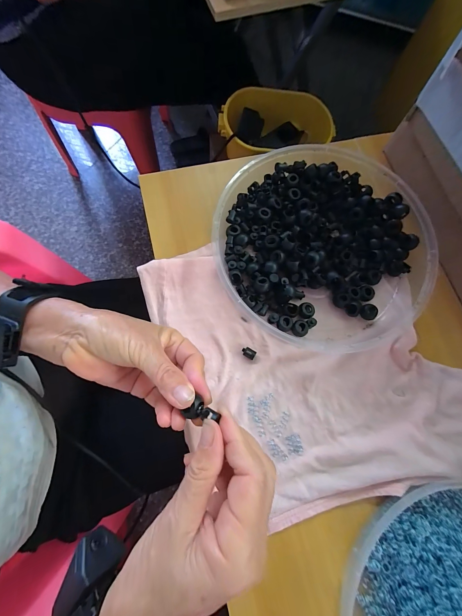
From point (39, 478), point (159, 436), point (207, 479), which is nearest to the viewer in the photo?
point (207, 479)

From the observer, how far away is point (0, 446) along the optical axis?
0.710 ft

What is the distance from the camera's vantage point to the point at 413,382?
10.38 inches

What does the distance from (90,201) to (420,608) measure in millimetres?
1113

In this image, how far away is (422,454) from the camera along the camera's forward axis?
0.768ft

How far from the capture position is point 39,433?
254 mm

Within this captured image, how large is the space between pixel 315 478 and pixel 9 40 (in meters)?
0.80

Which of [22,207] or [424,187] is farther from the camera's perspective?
[22,207]

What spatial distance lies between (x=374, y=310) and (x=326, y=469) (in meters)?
0.17

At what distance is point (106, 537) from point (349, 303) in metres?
0.30

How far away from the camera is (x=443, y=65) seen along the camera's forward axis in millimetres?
239

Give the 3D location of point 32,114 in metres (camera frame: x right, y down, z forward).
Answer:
(-0.734, -0.717, 0.925)

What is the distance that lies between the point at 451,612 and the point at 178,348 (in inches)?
12.05

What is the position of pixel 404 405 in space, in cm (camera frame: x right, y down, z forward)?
(18.1, 10.2, 25.9)

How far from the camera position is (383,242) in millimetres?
288

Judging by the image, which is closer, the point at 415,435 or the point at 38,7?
the point at 415,435

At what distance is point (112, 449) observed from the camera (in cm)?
33.0

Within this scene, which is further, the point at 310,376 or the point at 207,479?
the point at 310,376

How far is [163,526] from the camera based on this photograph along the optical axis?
0.472 ft

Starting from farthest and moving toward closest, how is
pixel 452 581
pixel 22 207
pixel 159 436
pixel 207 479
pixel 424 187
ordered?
pixel 22 207, pixel 159 436, pixel 424 187, pixel 452 581, pixel 207 479

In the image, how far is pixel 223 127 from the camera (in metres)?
0.53

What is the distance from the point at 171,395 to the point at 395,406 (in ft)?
0.76

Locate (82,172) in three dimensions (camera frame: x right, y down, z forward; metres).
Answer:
(-0.544, -0.497, 0.915)
